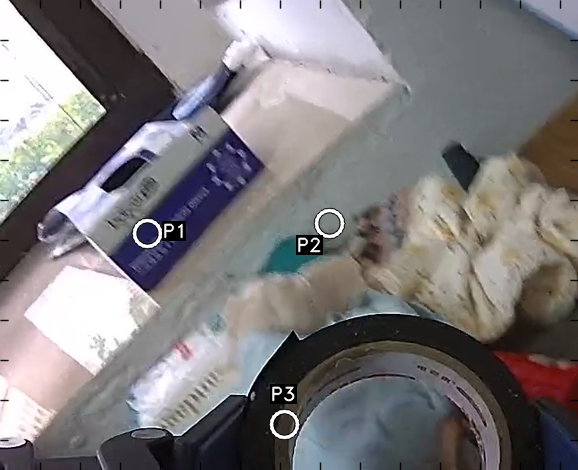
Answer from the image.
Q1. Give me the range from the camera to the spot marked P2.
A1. Roughly 16.3 in from the viewpoint.

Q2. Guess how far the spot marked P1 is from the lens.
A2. 17.0 in.

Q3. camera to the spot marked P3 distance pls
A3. 5.5 in.

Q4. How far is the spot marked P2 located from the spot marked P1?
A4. I get 4.9 in.

